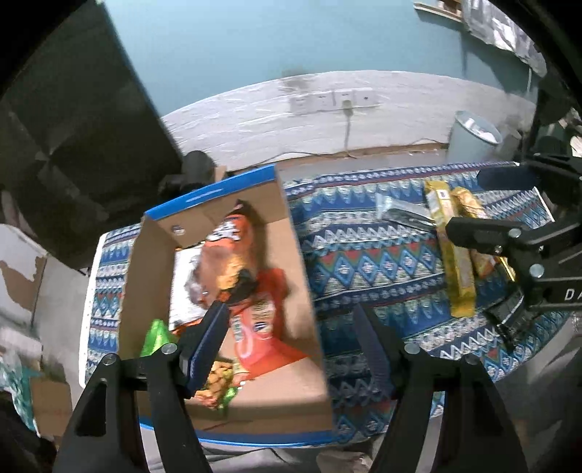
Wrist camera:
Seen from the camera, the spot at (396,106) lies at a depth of 0.712 metres.
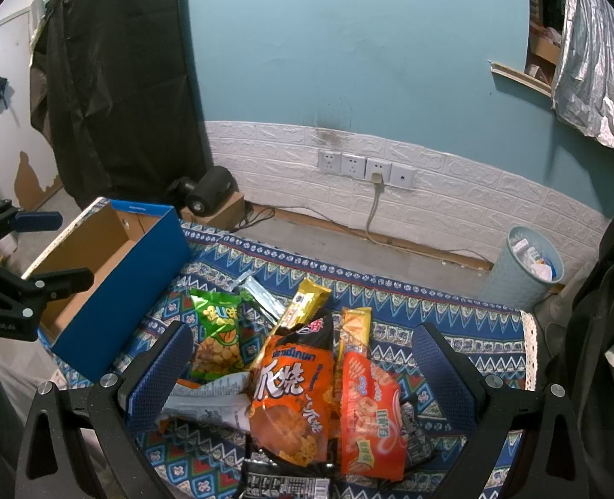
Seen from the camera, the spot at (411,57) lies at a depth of 0.541 metres.
